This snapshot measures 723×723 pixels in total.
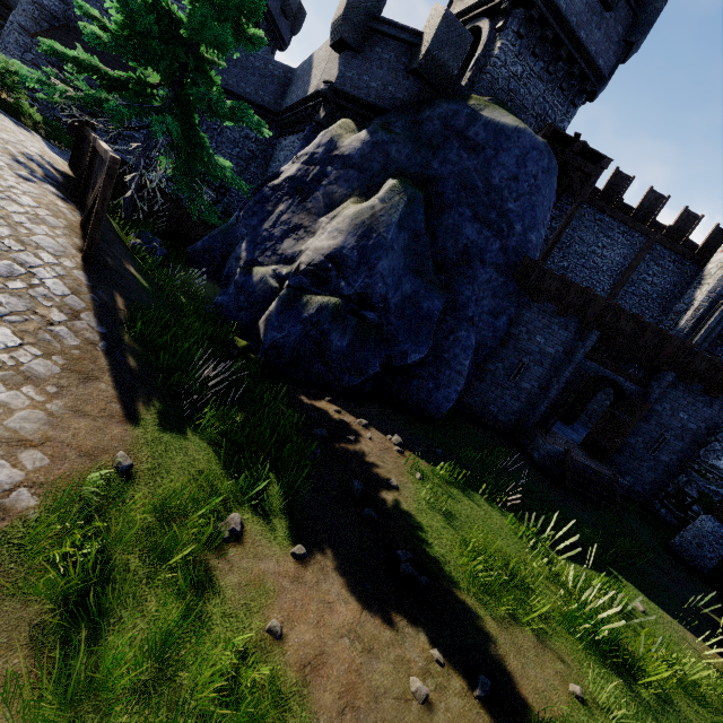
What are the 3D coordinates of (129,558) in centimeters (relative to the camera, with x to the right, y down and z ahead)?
(-230, 195, 358)

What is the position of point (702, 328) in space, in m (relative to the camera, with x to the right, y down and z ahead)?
(14.70, -1.44, 15.60)

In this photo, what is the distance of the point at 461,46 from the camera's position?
481 inches

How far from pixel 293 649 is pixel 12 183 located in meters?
9.50

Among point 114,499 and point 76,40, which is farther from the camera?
point 76,40

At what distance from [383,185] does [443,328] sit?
475 cm

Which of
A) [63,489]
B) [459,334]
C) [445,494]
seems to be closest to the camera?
[63,489]

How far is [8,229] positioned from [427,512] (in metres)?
8.52

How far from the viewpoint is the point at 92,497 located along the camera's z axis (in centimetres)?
355

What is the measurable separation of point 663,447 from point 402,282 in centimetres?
1193

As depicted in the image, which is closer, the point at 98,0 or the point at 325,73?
the point at 325,73

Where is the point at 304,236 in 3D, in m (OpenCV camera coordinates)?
(-1.73, -3.80, 10.99)

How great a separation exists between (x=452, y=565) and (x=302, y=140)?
15.2 metres

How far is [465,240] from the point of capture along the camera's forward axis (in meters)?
11.6

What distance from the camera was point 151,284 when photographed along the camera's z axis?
8781mm

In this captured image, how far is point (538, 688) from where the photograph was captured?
4.34m

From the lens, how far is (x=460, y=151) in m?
12.1

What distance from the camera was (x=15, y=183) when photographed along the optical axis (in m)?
7.14

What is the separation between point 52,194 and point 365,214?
7226 mm

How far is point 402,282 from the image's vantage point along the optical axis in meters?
10.2

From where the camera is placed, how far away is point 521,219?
39.9 feet

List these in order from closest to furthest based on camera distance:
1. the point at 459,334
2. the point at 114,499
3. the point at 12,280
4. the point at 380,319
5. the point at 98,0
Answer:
the point at 114,499
the point at 12,280
the point at 380,319
the point at 459,334
the point at 98,0

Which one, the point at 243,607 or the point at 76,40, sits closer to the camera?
the point at 243,607
